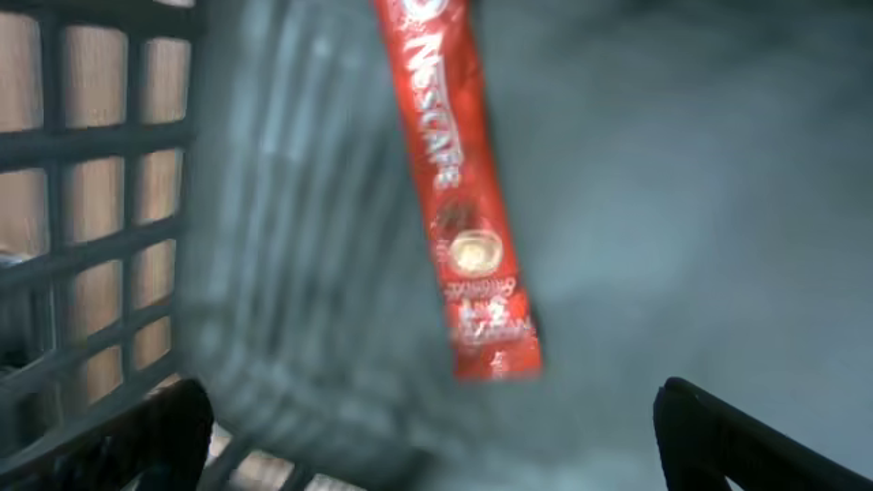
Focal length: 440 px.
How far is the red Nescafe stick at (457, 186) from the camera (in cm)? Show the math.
Actual span ~ 2.8 cm
Endpoints: (418, 195), (497, 178)
Span in the image = sqrt((497 - 418)**2 + (195 - 178)**2) = 81 px
Depth = focal length * actual span / span in the image = 440 * 2.8 / 81 = 15.2 cm
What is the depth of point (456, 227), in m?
0.16
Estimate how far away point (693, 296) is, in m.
0.16
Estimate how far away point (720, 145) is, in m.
0.14
